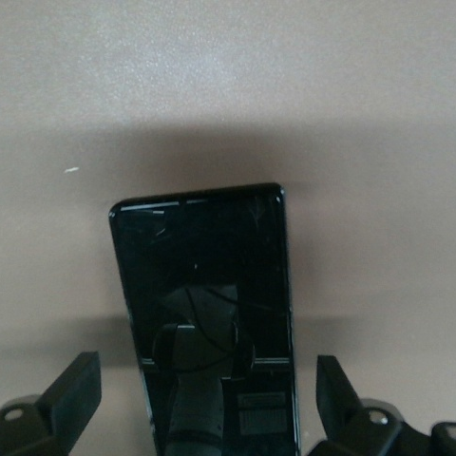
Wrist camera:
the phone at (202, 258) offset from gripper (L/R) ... Left: 3 mm
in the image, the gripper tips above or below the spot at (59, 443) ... Above
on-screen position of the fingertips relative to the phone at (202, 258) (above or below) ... Below
